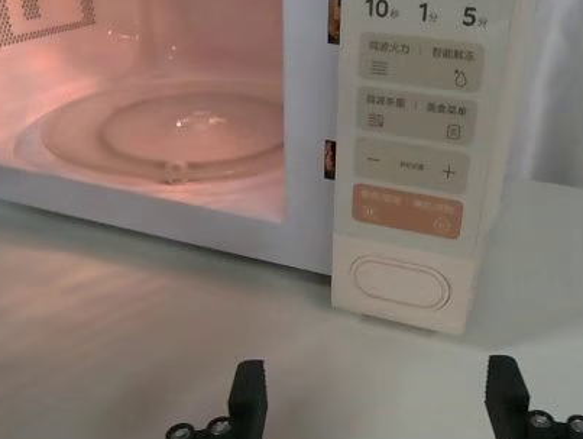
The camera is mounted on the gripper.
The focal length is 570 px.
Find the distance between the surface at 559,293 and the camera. approx. 14.9 inches
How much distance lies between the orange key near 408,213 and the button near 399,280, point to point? approx. 1.7 inches
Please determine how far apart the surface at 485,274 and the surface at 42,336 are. approx. 11.3 inches
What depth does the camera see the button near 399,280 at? approx. 12.6 inches
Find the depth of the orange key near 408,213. approx. 11.7 inches
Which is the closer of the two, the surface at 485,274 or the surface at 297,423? the surface at 297,423
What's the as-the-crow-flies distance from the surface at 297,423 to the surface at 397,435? approx. 2.0 inches
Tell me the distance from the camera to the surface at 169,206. approx. 15.8 inches
